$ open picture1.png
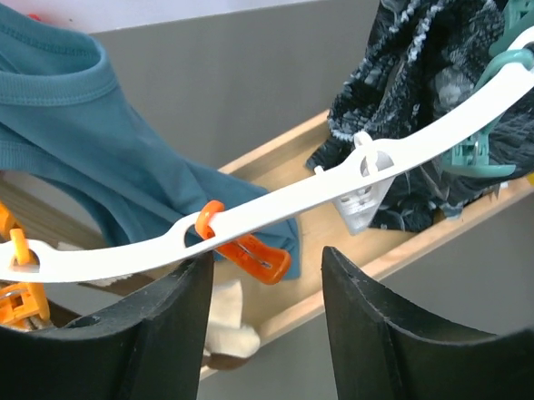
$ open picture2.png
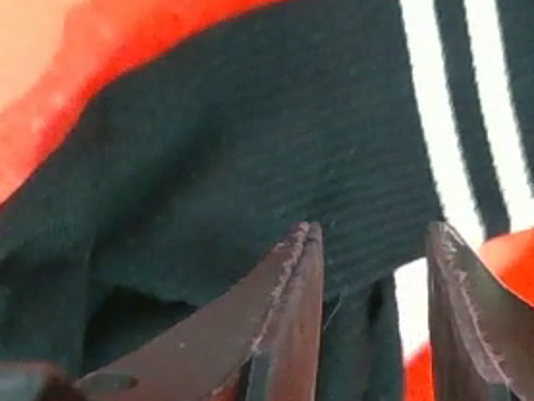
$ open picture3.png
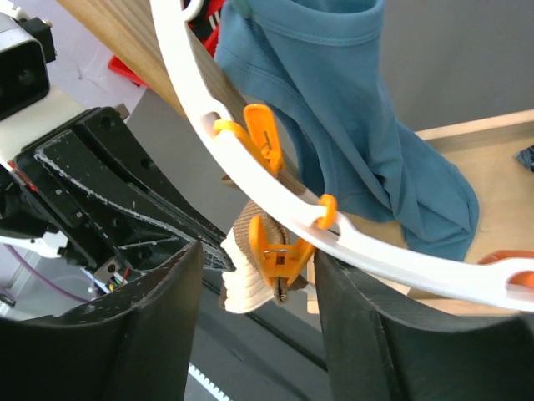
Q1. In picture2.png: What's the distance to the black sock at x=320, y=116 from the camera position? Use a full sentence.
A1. The black sock at x=320, y=116 lies at roughly 189 mm from the camera.

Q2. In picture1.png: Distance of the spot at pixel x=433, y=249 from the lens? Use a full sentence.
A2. The camera's distance to the spot at pixel x=433, y=249 comes out to 462 mm.

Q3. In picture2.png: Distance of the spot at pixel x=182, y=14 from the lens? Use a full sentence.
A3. Measured from the camera, the spot at pixel x=182, y=14 is 187 mm away.

